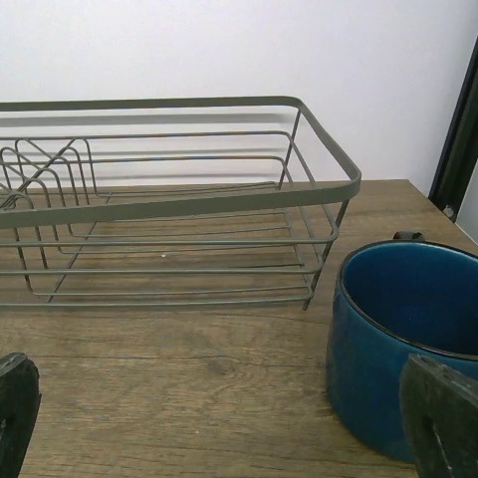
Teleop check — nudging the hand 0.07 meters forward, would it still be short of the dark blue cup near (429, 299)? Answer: yes
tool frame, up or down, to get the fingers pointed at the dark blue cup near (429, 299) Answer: down
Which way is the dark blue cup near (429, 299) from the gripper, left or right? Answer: right
